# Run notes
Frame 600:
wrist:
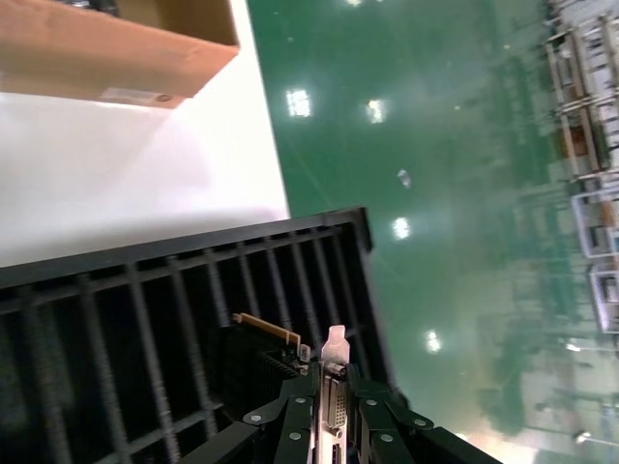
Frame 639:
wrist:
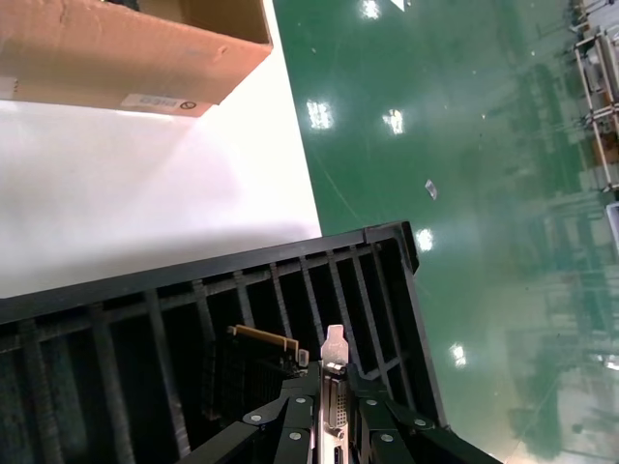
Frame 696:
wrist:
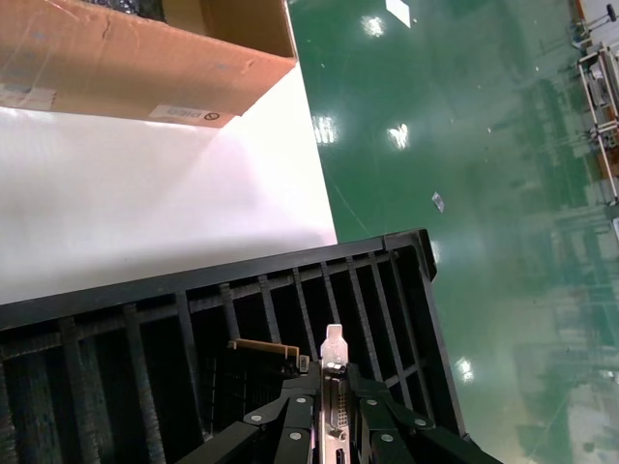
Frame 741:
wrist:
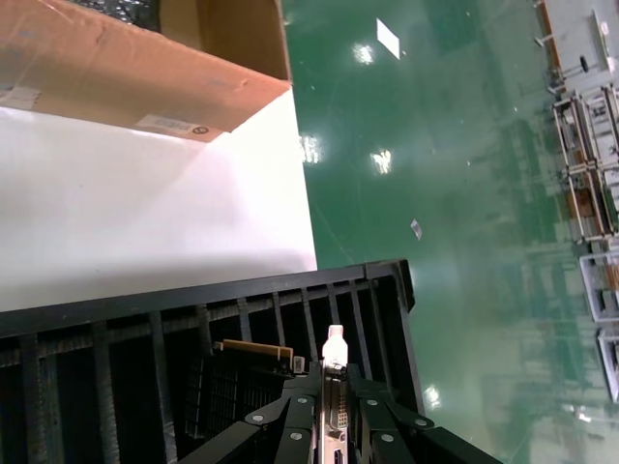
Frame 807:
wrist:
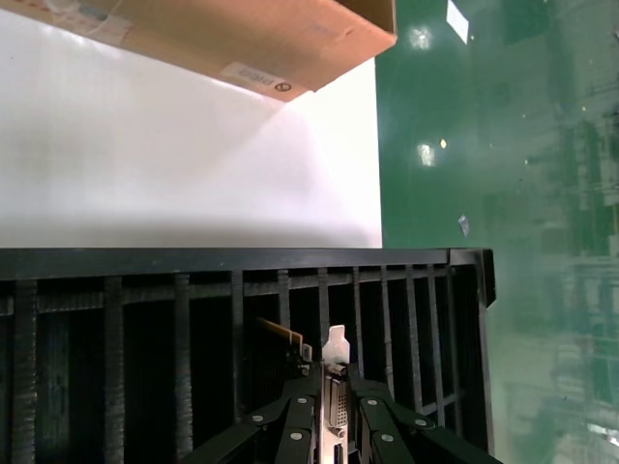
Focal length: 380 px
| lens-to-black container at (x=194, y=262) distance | 221 mm |
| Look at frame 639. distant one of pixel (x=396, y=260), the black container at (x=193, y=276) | pixel (x=396, y=260) |
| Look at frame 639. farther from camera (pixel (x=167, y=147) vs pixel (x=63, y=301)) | pixel (x=167, y=147) |
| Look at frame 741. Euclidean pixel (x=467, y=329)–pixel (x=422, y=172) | 1112 mm |
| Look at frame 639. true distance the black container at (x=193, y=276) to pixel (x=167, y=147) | 221 mm |
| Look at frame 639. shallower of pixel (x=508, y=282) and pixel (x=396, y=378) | pixel (x=396, y=378) |
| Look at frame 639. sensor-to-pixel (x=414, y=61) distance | 2418 mm |
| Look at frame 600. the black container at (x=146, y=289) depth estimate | 353 mm |
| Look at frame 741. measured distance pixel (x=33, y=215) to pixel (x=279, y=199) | 297 mm |
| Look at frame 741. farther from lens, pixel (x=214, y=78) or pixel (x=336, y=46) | pixel (x=336, y=46) |
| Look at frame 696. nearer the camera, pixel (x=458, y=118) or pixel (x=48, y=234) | pixel (x=48, y=234) |
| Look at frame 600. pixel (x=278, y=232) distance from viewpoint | 419 mm |
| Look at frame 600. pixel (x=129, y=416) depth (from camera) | 328 mm |
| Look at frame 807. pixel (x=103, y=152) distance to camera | 321 mm |
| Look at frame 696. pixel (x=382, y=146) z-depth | 1702 mm |
